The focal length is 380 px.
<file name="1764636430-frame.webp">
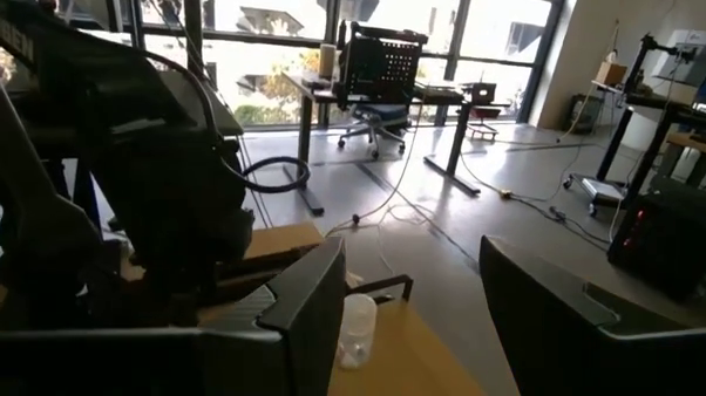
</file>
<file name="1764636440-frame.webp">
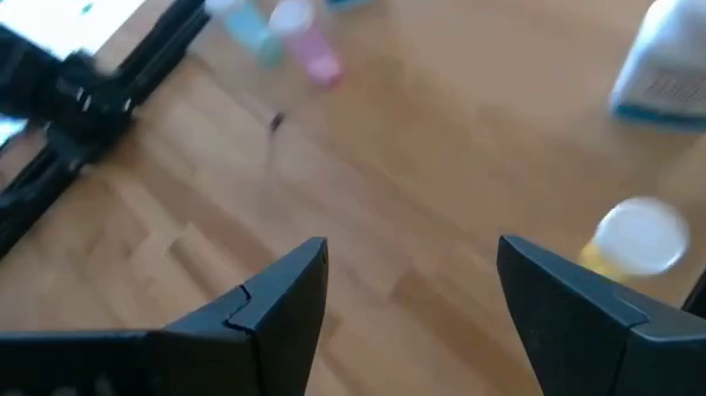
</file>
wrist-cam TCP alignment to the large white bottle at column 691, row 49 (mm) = right 112; up 54
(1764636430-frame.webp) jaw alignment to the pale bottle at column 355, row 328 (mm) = left 34; down 177
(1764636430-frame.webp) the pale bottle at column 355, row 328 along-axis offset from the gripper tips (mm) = 169
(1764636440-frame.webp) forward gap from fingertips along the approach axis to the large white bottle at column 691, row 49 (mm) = 64
